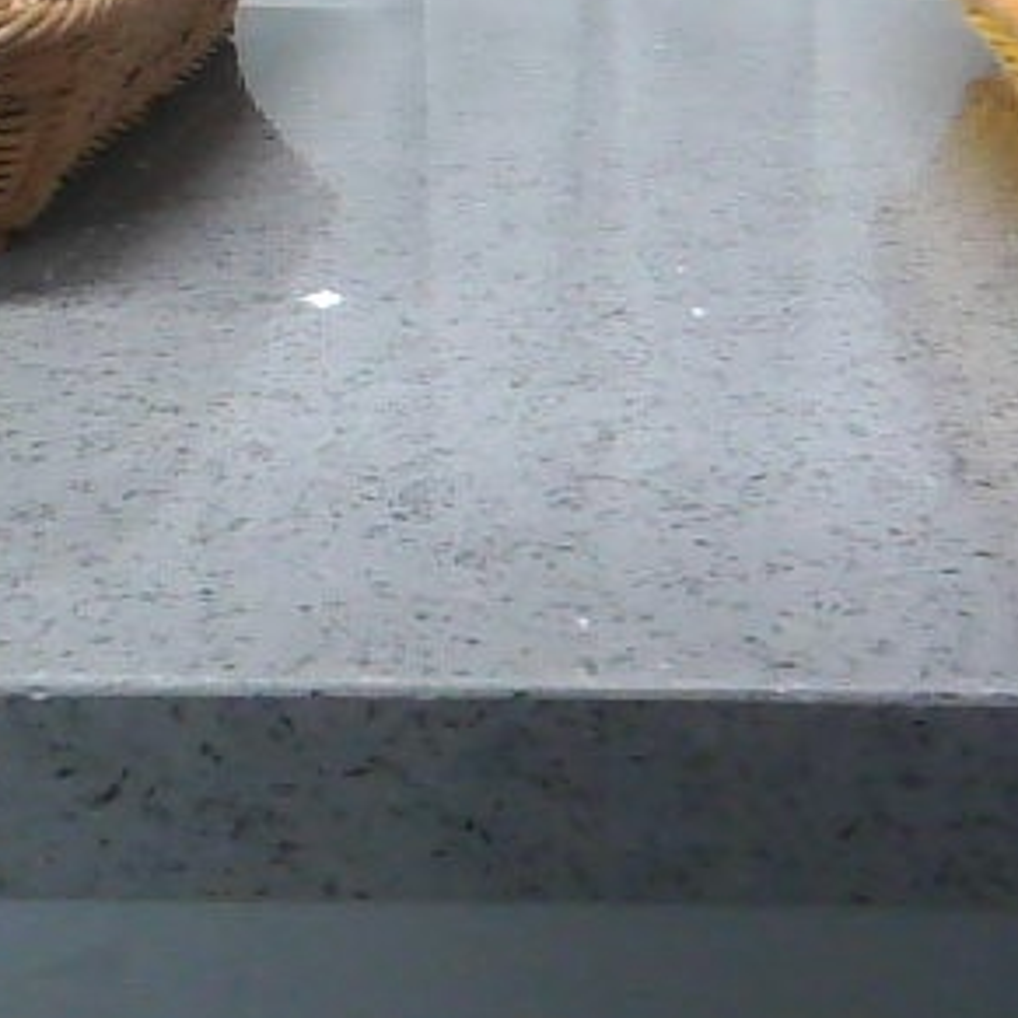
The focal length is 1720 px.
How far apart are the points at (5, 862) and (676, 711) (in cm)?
10.6
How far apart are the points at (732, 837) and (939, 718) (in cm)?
3.6
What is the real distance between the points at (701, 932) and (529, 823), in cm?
4.9
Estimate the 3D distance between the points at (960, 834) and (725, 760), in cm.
3.7
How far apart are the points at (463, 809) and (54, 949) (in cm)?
8.7
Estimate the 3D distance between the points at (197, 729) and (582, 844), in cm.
6.0
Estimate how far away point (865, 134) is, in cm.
85.8
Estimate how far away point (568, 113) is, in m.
0.86
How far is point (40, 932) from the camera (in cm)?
29.3
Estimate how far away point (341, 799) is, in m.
0.26
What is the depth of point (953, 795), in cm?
25.5
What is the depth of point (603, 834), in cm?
26.0
